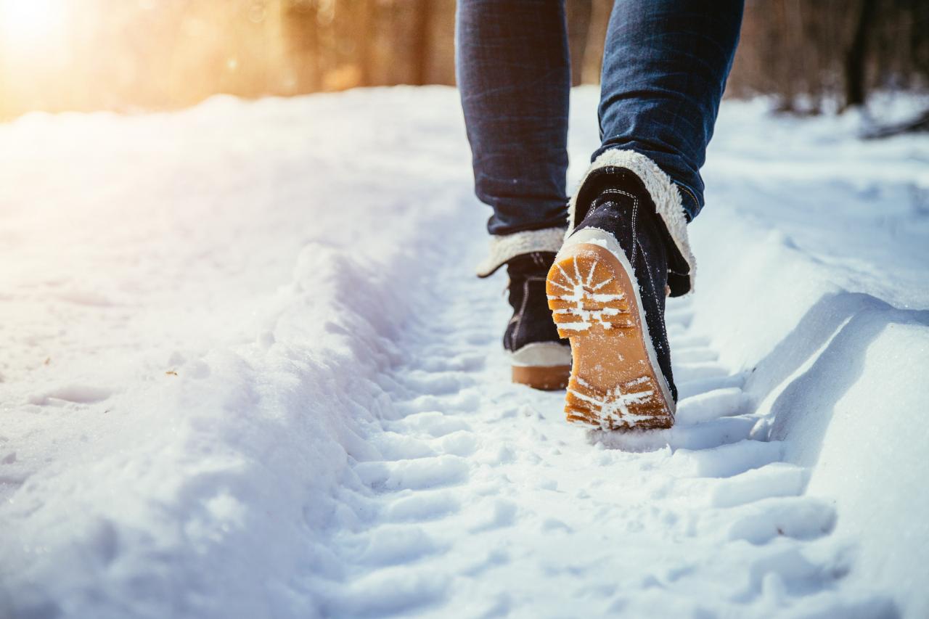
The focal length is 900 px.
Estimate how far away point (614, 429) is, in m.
0.888
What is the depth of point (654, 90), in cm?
83.9
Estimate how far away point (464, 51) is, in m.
1.031
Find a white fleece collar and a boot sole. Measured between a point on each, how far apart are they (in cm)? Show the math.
White fleece collar: pixel (657, 194), depth: about 82.0 cm
Boot sole: pixel (607, 338), depth: about 80.5 cm
Difference in the image plane: about 14.0 cm
Depth difference = 82.0 - 80.5 = 1.5 cm
Distance = sqrt(difference in the image plane^2 + depth difference^2) = sqrt(14.0^2 + 1.5^2) = 14.1 cm
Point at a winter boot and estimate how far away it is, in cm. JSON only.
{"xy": [621, 293], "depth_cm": 78.7}
